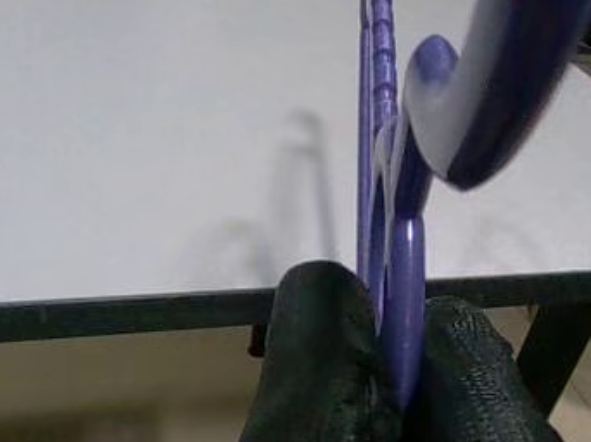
### the depth at the spot at (x=156, y=221)?
253mm

### nearer the camera? the spot at (x=453, y=87) or the spot at (x=308, y=247)
the spot at (x=453, y=87)

### What's the range from the camera to the spot at (x=211, y=182)?
279mm

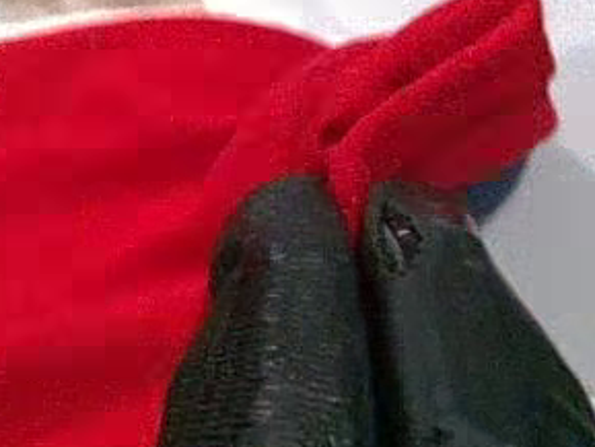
### the depth at the spot at (x=237, y=262)?
75mm

### nearer the camera? the spot at (x=112, y=336) or the spot at (x=46, y=211)
the spot at (x=112, y=336)

### What's the range from the camera to the spot at (x=287, y=40)?
154mm

